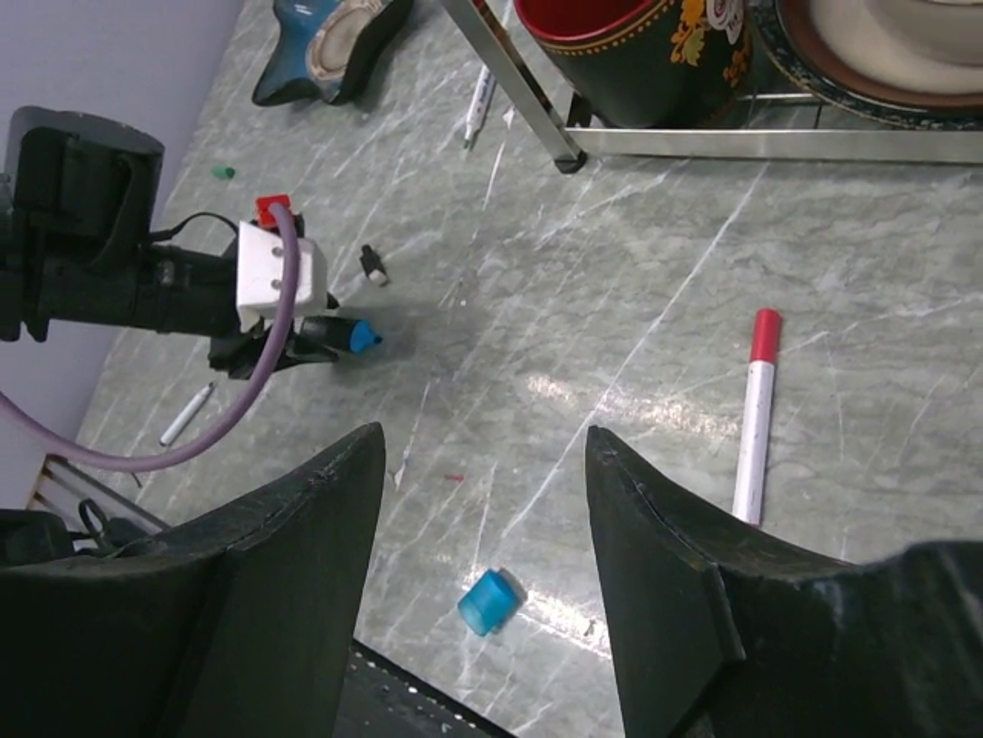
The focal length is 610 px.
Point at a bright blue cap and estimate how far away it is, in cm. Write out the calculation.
Pixel: (489, 603)
Edge pixels: (467, 624), (508, 583)
Size in the image = √((508 - 467)² + (624 - 583)²) = 58 px
Real size ≈ 3.6 cm
Distance from the camera = focal length × real size / size in the image = 610 × 3.6 / 58 = 37.9 cm
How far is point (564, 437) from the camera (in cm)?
38.5
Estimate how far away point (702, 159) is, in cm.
38.6
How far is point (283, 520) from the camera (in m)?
0.086
